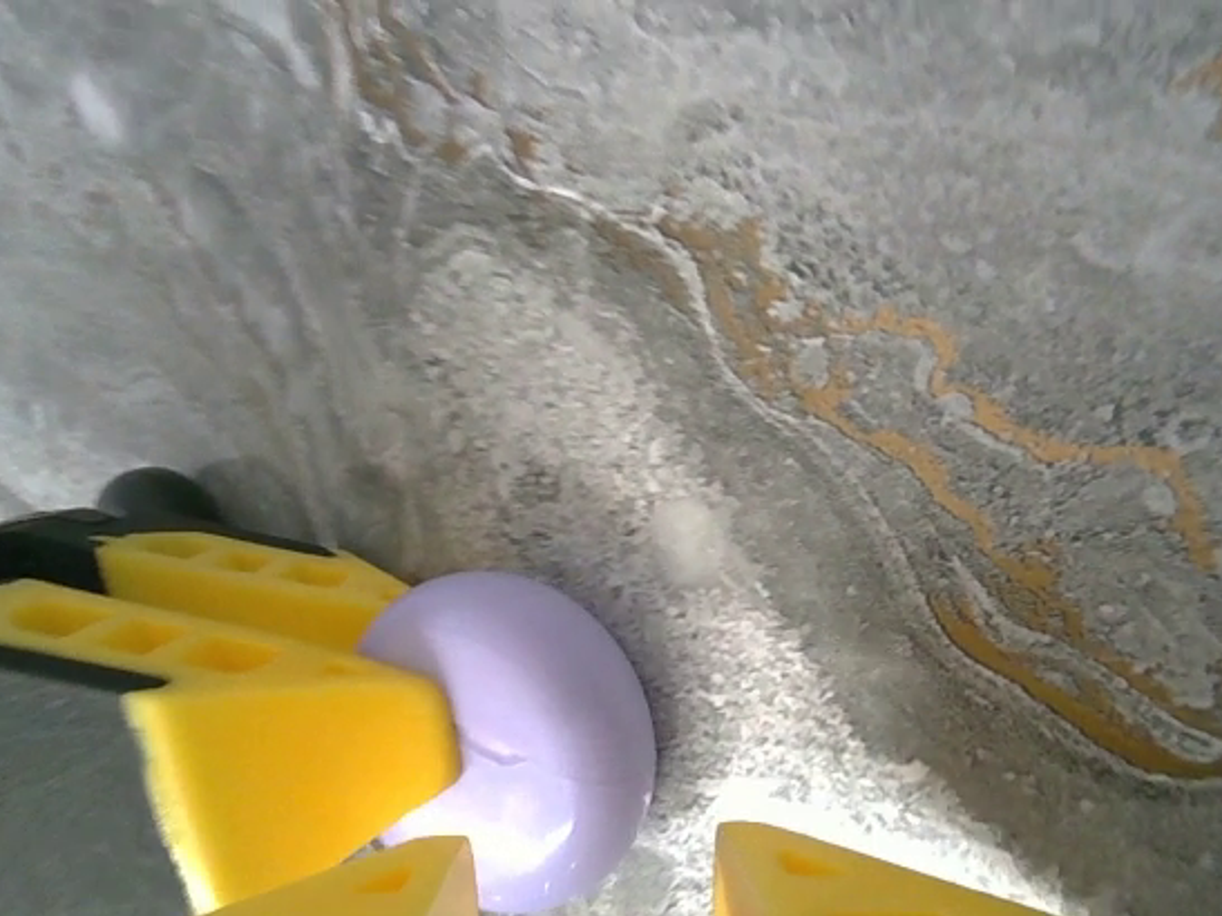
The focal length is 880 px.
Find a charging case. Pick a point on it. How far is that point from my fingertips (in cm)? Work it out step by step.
Where the fingertips would meet: pixel (594, 866), depth ≈ 9.4 cm
Charging case: pixel (539, 724), depth ≈ 11.6 cm
Forward = object depth - fingertip depth = 11.6 - 9.4 = 2.2 cm
Right of the fingertips ≈ -0.7 cm
Down from the fingertips ≈ -1.1 cm
Total distance = √(forward² + right² + down²) = √(2.2² + (-0.7)² + (-1.1)²) = 2.6 cm
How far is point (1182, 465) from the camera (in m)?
0.08
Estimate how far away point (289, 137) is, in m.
0.16
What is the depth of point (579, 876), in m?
0.12
